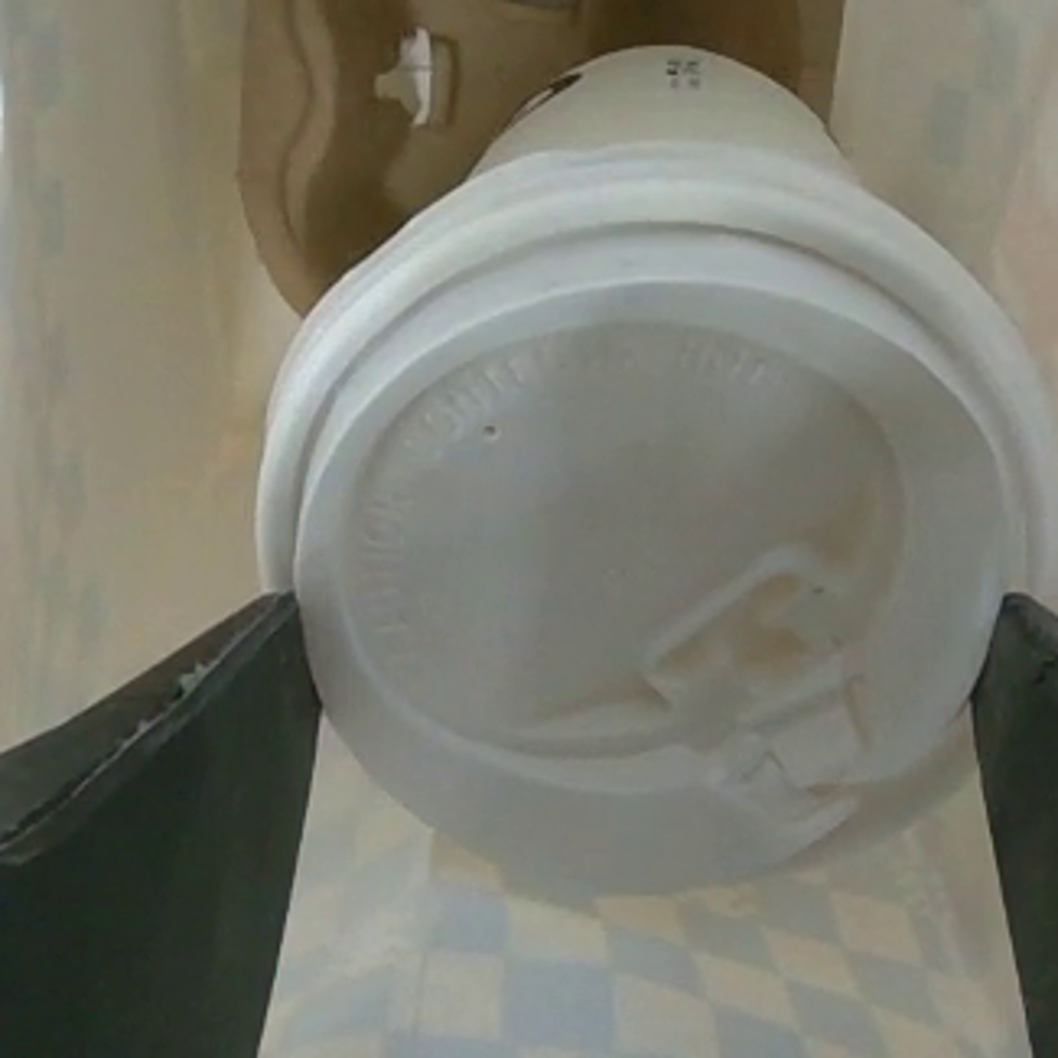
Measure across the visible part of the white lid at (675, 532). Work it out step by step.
Physical size ≈ 8.1 cm
Edges: (517, 164), (812, 852)
Size in the image = √((812 - 517)² + (852 - 164)²) = 749 px
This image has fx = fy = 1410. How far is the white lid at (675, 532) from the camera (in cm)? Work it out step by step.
Depth = focal length · physical size / size in the image = 1410 · 8.1 / 749 = 15.2 cm
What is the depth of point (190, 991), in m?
0.106
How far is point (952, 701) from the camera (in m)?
0.148
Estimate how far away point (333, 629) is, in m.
0.144
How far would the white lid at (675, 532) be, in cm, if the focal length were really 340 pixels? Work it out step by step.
Depth = focal length · physical size / size in the image = 340 · 8.1 / 749 = 3.7 cm
